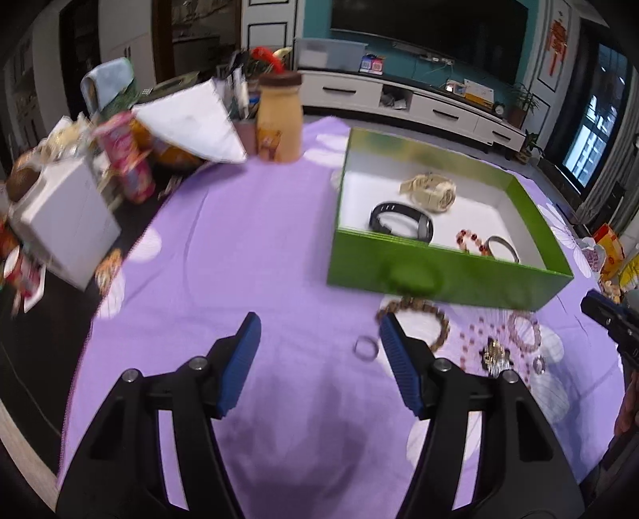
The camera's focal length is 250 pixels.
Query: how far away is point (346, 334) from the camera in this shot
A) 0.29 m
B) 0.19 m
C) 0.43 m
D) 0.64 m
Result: B
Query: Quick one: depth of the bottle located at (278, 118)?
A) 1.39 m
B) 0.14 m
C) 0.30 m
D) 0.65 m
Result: C
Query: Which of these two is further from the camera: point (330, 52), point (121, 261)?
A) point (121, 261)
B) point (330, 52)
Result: B
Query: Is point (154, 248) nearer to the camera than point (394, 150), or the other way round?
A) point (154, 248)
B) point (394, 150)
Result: A
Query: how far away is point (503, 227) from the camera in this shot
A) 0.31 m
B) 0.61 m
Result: A
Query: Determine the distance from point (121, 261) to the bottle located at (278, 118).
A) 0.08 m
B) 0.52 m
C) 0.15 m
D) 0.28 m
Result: D
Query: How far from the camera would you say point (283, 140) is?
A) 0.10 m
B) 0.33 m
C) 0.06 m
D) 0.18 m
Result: B
